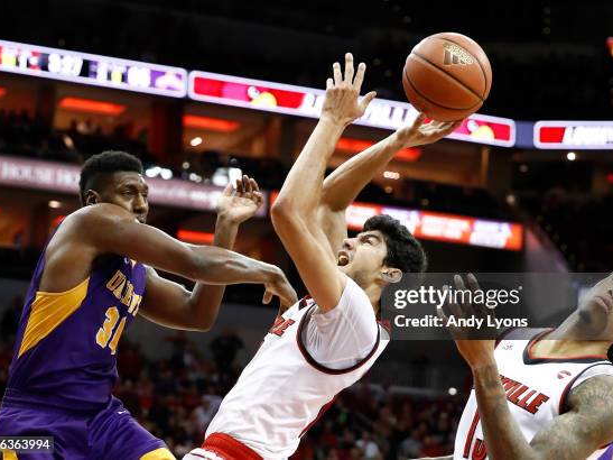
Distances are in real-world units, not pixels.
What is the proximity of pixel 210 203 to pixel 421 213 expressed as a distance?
200 inches

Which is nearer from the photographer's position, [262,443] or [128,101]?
[262,443]

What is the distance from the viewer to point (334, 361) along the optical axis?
13.6 feet

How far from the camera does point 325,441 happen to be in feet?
48.9

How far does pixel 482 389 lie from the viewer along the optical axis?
3694 mm

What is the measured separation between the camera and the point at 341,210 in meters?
4.89

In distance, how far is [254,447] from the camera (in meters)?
4.09

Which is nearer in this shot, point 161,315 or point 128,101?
point 161,315

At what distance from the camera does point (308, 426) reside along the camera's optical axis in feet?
14.3

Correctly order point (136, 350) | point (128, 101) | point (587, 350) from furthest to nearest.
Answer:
1. point (128, 101)
2. point (136, 350)
3. point (587, 350)

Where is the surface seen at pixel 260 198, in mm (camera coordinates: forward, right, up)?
(4671, -208, 144)

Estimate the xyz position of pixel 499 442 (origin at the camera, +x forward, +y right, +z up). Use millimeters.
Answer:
(3712, 695, -766)

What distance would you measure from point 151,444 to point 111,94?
22.2m

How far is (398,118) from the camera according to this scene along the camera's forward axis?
2354cm

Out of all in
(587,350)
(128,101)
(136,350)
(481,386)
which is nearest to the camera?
(481,386)

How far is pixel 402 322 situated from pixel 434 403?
12.4 metres

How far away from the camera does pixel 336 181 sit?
4.82m

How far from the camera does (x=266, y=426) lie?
413cm

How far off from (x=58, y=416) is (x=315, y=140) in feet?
5.04

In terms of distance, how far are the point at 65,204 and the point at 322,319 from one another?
20.4 metres

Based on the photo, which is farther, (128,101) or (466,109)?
(128,101)

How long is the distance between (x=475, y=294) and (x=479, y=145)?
22084mm

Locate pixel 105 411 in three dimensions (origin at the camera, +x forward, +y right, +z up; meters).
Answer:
(4.39, -0.85, -0.77)
